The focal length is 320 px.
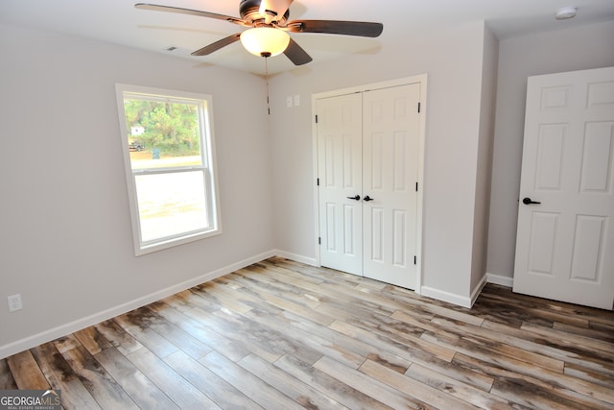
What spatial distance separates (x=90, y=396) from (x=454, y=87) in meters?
3.60

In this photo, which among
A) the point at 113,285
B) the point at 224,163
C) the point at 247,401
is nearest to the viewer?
the point at 247,401

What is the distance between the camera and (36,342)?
2564 mm

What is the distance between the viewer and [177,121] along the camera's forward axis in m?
3.41

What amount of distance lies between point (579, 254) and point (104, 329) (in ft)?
14.2

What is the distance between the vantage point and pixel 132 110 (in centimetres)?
304

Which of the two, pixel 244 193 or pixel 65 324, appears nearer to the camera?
pixel 65 324

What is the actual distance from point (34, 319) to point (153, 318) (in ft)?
2.87

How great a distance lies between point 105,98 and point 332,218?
2618 mm

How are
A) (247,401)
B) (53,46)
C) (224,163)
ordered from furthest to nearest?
(224,163)
(53,46)
(247,401)

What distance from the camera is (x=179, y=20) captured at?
240 centimetres

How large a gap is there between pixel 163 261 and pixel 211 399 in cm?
178

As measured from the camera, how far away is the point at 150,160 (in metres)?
3.21

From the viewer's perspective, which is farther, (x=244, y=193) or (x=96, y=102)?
(x=244, y=193)

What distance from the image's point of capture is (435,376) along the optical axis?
82.7 inches

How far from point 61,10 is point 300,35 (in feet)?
5.64

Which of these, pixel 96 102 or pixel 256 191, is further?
pixel 256 191

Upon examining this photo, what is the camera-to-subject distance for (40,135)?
2.50 m

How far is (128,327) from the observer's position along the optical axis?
2803mm

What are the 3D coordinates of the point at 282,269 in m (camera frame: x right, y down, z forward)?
(-0.32, 0.83, 4.10)

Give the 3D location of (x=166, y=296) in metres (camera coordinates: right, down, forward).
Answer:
(-1.49, 0.97, 3.38)

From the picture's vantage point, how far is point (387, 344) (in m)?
2.47

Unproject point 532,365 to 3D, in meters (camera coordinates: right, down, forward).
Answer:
(1.55, 1.10, 2.18)
